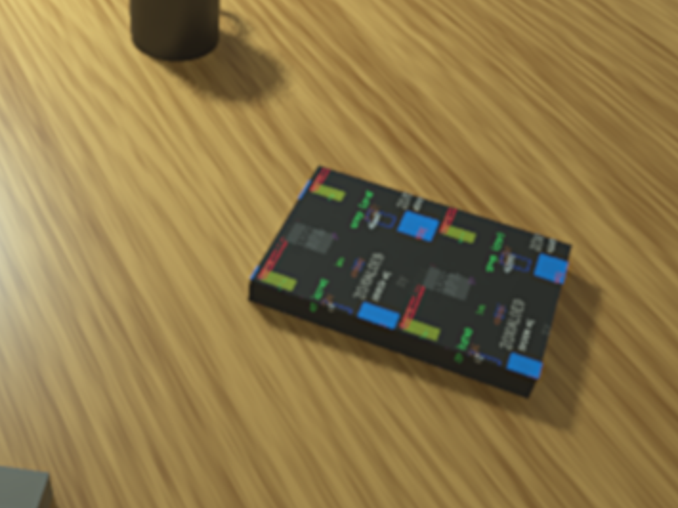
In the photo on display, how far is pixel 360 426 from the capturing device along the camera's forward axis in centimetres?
59.5

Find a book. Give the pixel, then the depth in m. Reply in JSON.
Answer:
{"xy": [415, 279], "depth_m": 0.668}

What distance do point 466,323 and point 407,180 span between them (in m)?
0.185

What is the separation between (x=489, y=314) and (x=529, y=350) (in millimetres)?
40

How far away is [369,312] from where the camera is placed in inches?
25.14

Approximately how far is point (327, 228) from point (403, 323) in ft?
0.351

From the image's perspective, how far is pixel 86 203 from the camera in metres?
0.716

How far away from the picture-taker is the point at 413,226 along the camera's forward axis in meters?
0.709

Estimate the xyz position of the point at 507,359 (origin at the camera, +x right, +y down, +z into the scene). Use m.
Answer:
(0.116, 0.073, 0.623)

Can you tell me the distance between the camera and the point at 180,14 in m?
0.838

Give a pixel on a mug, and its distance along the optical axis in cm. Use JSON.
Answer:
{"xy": [174, 6], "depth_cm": 83.1}

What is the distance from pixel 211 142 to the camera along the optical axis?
0.791 metres

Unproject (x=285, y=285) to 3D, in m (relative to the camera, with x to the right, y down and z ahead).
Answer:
(-0.039, 0.023, 0.647)

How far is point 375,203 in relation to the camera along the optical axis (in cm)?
72.3

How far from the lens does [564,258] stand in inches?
27.70
